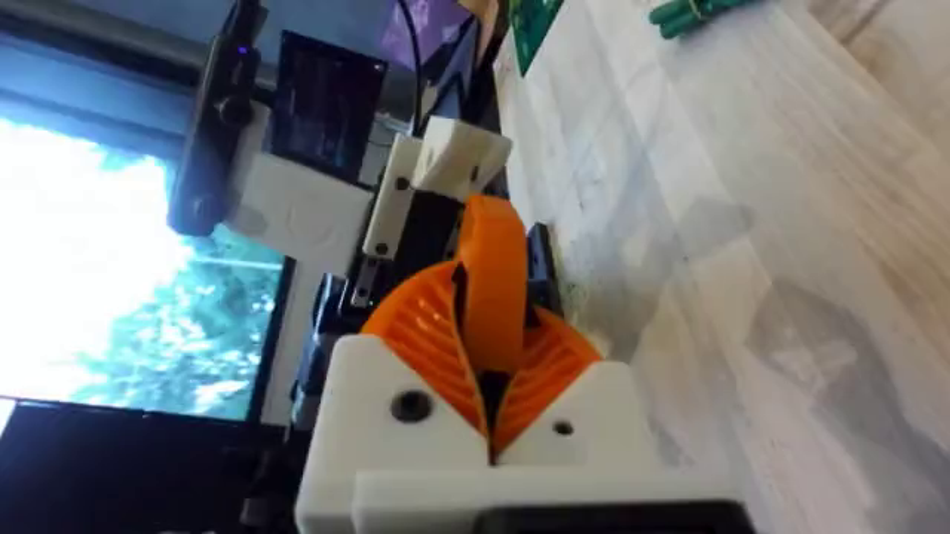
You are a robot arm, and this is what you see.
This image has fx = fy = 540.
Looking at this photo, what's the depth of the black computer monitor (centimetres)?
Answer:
187.5
